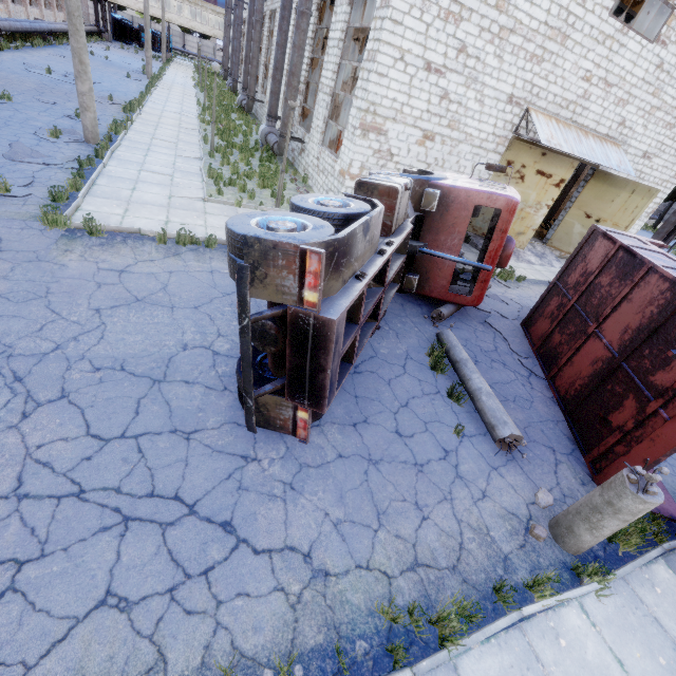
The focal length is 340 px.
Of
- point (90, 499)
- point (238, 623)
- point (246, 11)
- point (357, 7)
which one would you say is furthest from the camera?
point (246, 11)

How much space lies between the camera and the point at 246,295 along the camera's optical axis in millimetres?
3387

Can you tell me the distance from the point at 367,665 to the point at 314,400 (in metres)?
2.60

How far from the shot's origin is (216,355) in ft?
19.0

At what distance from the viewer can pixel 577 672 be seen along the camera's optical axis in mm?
3592

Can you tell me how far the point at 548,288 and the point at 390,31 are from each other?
29.3 ft

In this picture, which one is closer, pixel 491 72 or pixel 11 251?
pixel 11 251

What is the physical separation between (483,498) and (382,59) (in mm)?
12342

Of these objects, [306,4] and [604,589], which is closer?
[604,589]

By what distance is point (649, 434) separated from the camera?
17.0 feet

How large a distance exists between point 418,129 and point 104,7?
221 ft

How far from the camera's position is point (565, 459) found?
6.09 metres

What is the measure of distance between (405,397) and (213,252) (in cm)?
594

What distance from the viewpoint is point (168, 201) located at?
1033 cm

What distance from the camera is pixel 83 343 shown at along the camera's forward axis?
524cm

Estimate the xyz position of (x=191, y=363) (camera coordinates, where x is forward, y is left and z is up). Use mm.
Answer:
(5504, 2382, -421)

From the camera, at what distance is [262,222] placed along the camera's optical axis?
4152 mm

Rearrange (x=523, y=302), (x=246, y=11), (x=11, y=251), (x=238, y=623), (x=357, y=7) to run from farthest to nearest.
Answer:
(x=246, y=11)
(x=357, y=7)
(x=523, y=302)
(x=11, y=251)
(x=238, y=623)

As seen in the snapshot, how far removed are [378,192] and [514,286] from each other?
8.94 meters

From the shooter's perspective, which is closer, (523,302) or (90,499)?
(90,499)

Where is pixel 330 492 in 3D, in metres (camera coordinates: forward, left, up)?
(4.42, 0.10, -2.02)

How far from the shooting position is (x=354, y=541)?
402 cm

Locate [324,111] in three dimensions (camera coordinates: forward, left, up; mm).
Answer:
(14438, 564, 9678)
